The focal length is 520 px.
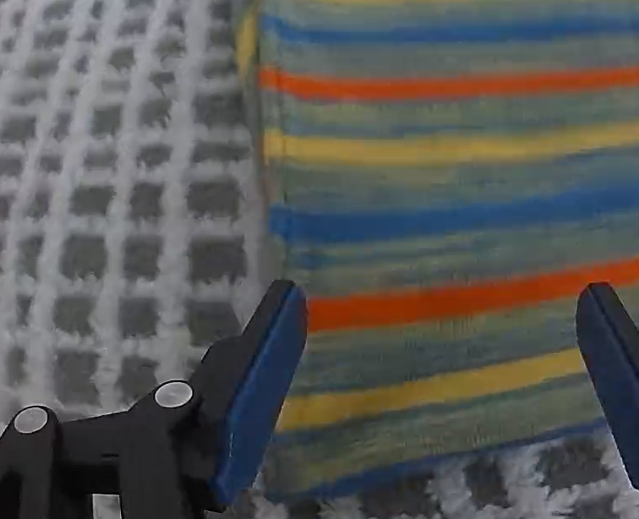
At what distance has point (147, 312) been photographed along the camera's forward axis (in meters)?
0.242

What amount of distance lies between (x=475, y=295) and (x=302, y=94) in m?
0.131

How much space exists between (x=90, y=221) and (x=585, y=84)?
273 mm

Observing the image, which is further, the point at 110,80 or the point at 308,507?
the point at 110,80

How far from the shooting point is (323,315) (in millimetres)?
226

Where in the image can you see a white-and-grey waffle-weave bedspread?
(21, 103)

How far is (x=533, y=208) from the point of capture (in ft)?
0.728

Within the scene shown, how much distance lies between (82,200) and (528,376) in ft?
0.778

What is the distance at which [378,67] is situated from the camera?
25.4cm

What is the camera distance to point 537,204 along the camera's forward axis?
22.2 centimetres

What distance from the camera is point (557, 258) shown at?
0.703 feet

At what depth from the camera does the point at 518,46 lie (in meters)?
0.248

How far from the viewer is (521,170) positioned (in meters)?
0.228

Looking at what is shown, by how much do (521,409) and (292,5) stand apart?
23.9cm

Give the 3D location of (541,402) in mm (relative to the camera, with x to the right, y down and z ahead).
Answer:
(88, 63, 199)

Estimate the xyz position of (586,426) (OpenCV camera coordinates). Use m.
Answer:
(0.107, 0.076, 0.193)
